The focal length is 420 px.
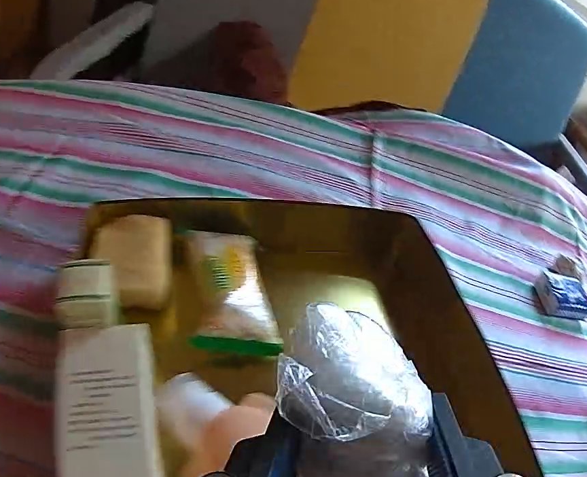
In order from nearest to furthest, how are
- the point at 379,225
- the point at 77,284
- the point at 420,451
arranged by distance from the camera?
the point at 420,451
the point at 77,284
the point at 379,225

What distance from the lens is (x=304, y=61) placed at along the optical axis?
935 millimetres

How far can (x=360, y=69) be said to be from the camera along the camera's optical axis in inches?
37.04

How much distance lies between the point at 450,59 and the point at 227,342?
923 mm

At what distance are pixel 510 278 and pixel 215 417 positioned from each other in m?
0.375

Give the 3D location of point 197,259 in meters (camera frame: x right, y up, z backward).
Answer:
(-0.069, -0.014, -0.295)

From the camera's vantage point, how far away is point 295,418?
9.4cm

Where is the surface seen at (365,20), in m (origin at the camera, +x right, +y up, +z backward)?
(0.146, 0.517, -0.875)

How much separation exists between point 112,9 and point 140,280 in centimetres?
98.4

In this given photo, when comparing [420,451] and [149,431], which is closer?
[420,451]

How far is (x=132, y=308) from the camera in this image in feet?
0.930

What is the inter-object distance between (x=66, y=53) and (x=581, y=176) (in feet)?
3.871

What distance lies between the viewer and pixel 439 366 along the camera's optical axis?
12.10 inches

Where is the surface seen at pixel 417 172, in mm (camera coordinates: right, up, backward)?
(157, 87, -519)

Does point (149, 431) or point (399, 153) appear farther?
point (399, 153)

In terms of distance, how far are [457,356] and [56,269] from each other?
0.323 m

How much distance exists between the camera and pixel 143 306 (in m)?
0.268

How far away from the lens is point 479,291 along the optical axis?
400mm

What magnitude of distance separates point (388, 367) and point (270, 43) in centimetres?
93.1

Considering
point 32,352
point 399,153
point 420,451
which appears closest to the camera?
point 420,451

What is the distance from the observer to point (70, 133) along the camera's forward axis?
418 millimetres

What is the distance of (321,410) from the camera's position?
3.61 inches

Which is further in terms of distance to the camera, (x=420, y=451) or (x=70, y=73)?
(x=70, y=73)
